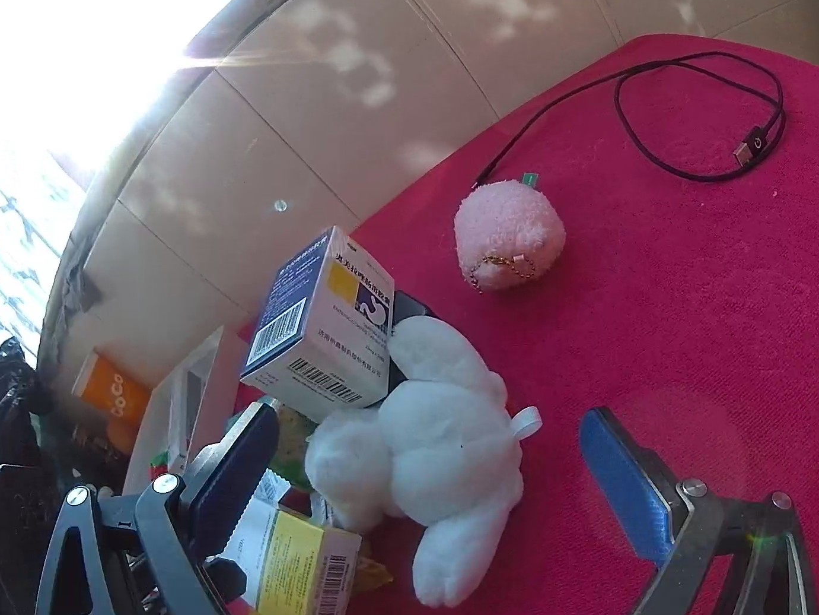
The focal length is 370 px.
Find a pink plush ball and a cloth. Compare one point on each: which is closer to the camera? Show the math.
Pink plush ball: pixel (509, 237), depth ≈ 17.8 cm
Cloth: pixel (729, 338), depth ≈ 11.4 cm
Compare the depths: 11.4 < 17.8
Answer: cloth
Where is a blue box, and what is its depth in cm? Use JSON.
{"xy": [319, 320], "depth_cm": 14.4}
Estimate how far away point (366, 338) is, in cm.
16.6
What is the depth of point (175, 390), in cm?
36.2
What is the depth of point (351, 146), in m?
0.354
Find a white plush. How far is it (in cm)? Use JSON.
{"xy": [433, 450], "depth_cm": 12.7}
